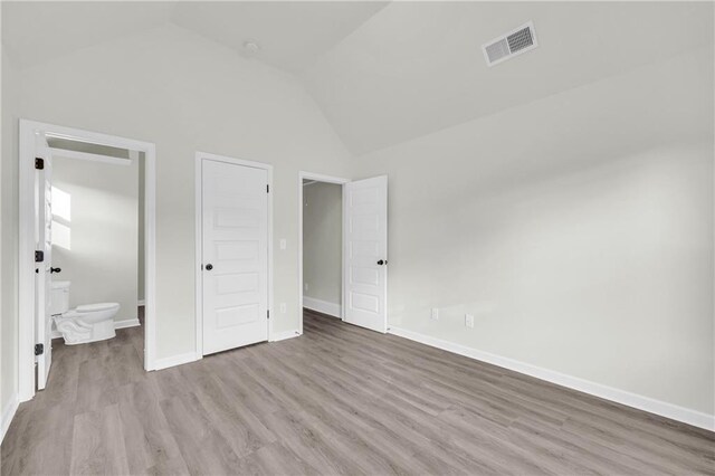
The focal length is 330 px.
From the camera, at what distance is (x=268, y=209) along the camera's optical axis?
3932 millimetres

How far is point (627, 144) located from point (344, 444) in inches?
117

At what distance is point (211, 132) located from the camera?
3.49 meters

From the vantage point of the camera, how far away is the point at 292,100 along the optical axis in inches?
164

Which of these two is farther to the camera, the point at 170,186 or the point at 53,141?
the point at 53,141

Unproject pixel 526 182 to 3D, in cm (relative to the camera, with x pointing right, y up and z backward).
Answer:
(159, 52, -306)

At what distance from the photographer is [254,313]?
3.83 metres

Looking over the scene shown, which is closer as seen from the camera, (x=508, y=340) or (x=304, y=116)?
(x=508, y=340)

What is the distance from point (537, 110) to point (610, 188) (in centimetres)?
94

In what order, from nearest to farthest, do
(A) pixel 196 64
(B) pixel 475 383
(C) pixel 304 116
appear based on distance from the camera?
(B) pixel 475 383
(A) pixel 196 64
(C) pixel 304 116

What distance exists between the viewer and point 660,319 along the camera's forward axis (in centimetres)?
237

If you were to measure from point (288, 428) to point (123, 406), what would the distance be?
1.33m

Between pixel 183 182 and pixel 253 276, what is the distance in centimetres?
125

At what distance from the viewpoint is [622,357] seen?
8.32ft

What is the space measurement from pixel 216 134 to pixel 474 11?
8.89 feet

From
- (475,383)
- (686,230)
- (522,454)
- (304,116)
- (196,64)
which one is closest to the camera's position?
(522,454)

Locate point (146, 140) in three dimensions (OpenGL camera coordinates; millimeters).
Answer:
(-1989, 923, -3082)

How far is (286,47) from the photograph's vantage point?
3539 millimetres

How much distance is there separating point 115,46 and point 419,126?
3072 millimetres

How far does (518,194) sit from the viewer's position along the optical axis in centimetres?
312

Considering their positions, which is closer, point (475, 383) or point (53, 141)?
point (475, 383)

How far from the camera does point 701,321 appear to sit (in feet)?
7.29

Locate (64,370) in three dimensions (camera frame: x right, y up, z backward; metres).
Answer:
(-2.81, -1.27, -3.13)
